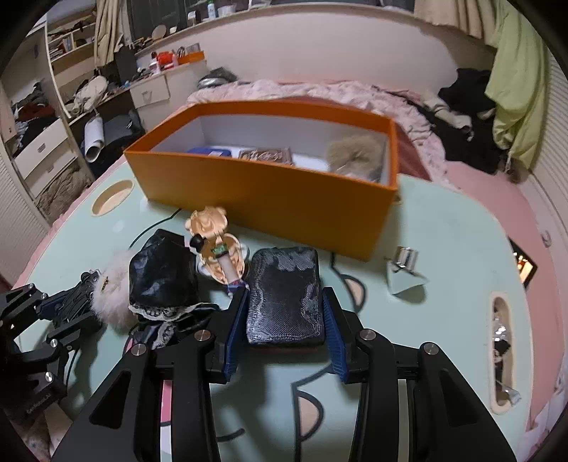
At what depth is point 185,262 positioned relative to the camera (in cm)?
11.7

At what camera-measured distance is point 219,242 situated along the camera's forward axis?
137 millimetres

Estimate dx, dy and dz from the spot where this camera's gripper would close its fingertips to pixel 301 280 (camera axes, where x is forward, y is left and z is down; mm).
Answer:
(-19, -8, -16)

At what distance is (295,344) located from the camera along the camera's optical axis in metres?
0.09

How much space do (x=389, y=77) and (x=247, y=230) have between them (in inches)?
50.58

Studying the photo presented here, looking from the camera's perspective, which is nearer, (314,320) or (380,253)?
(314,320)

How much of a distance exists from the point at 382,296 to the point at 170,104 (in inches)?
55.20

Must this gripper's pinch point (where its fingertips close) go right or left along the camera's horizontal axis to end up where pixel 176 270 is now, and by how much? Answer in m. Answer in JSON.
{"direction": "left", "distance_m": 0.060}

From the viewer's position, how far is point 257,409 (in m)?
0.09

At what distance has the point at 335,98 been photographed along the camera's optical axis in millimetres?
472

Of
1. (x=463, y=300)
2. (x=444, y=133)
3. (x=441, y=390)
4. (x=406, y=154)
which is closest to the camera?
(x=441, y=390)

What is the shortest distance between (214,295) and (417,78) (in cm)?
137.5

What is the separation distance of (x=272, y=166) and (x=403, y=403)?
0.516 ft

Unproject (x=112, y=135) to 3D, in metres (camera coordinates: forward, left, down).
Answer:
(1.105, 1.257, -0.766)

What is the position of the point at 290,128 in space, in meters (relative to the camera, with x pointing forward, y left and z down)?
(0.215, -0.007, -0.120)

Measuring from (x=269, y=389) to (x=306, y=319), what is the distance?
0.05 meters

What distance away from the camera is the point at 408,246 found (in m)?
0.16

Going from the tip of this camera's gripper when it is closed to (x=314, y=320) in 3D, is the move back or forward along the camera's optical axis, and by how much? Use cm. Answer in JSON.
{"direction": "back", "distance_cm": 3.4}

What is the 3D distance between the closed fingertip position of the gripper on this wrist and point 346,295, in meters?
0.04

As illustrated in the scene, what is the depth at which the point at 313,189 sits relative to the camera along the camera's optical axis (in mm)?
121

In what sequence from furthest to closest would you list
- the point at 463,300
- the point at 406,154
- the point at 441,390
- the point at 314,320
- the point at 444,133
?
the point at 444,133 > the point at 406,154 > the point at 463,300 > the point at 314,320 > the point at 441,390

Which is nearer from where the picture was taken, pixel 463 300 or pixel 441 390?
pixel 441 390

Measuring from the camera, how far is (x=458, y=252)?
0.15 meters

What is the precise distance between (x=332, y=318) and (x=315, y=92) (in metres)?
0.60

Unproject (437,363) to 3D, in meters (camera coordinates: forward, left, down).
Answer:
(0.053, -0.053, 0.043)

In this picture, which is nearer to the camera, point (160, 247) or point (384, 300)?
point (160, 247)

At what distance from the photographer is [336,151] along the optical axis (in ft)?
0.62
